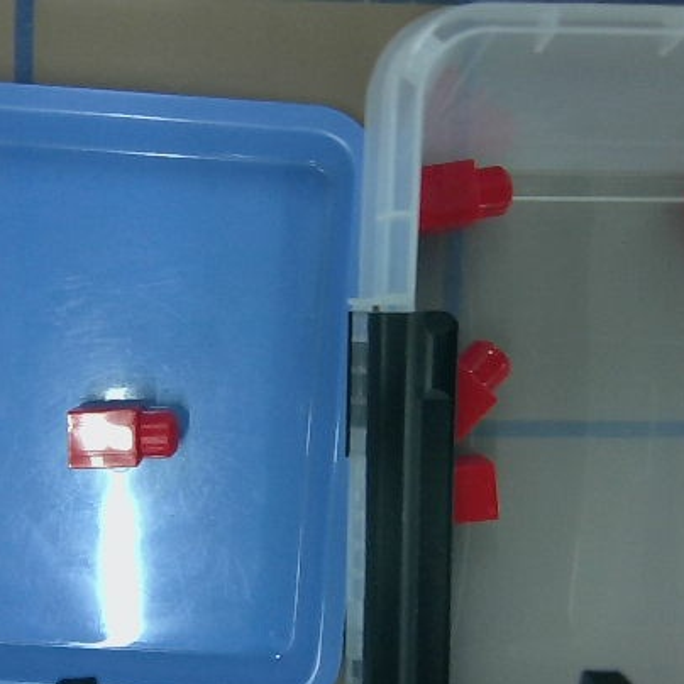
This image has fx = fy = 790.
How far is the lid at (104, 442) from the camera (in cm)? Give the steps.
Actual size ≈ 31.9 cm
Edges: (96, 676), (117, 92)
Size in the image = √((117 - 96)² + (676 - 92)²) = 584 px
Depth = focal length × actual size / size in the image = 790 × 31.9 / 584 = 43.2 cm
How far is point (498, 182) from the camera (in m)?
0.406
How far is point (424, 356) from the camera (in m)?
0.270
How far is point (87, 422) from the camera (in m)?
0.412
